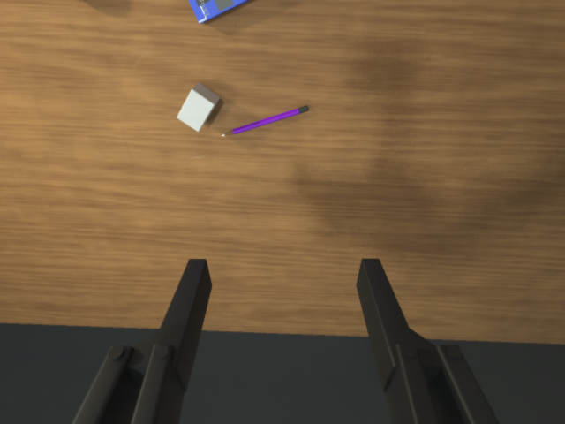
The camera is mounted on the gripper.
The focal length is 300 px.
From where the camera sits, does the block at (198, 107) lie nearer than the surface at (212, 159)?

yes

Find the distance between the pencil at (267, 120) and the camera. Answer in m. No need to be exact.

Its depth is about 0.37 meters.

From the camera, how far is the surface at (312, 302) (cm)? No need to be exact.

58 centimeters.

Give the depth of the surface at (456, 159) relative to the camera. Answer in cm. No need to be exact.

The depth is 40 centimeters.

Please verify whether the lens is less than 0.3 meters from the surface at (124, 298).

no

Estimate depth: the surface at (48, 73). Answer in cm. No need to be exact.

36 centimeters.

